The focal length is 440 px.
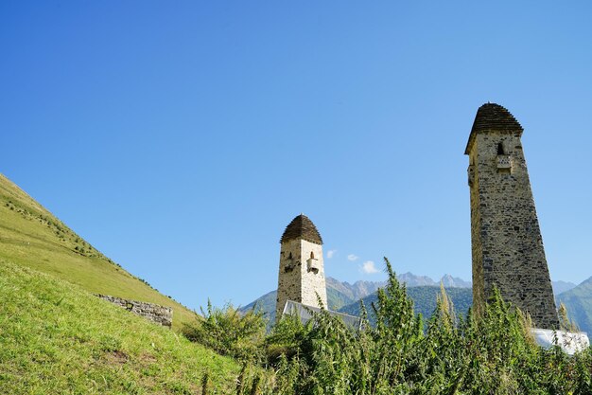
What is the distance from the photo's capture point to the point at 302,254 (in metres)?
27.2

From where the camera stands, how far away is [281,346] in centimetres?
1321

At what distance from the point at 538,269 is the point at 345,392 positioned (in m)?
16.8

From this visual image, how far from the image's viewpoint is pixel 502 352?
613 centimetres

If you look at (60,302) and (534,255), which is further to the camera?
(534,255)

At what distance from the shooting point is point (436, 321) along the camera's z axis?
6.23 m

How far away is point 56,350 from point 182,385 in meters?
2.29

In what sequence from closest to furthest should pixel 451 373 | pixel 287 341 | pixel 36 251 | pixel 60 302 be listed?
pixel 451 373
pixel 60 302
pixel 287 341
pixel 36 251

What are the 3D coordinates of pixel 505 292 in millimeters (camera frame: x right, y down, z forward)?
(8518, 3846, 17906)

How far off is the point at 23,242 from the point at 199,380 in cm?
3085

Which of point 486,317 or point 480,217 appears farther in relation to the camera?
point 480,217

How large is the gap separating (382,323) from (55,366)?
5493 millimetres

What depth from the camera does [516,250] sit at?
730 inches

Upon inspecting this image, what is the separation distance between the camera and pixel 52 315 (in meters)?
9.30

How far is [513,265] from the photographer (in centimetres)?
1830

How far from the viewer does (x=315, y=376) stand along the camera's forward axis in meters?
4.86

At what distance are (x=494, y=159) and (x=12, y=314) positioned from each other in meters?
19.0

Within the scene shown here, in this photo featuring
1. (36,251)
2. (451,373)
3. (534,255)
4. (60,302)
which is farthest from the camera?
(36,251)

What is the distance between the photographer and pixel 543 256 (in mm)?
18328

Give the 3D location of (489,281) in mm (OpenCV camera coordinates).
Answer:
(7953, 3461, 18109)

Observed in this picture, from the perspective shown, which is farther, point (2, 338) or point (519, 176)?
point (519, 176)

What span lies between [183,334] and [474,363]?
10.5m

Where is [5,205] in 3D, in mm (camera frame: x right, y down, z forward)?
(-27964, 728, 42344)
